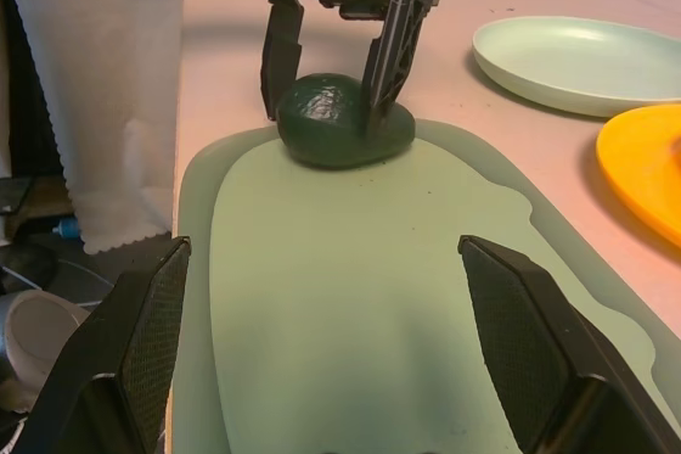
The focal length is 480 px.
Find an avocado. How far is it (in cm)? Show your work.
Location: (322, 112)
Edges: (277, 121), (414, 121)
Size in pixels = 414 - 277 = 137 px
Physical size ≈ 8.8 cm
Depth = focal length * physical size / size in pixels = 480 * 8.8 / 137 = 30.8 cm
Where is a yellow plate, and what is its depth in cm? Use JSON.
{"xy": [639, 145], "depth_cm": 30.7}
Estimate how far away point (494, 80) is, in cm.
39.7
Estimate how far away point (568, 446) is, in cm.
8.0
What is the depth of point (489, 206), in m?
0.275
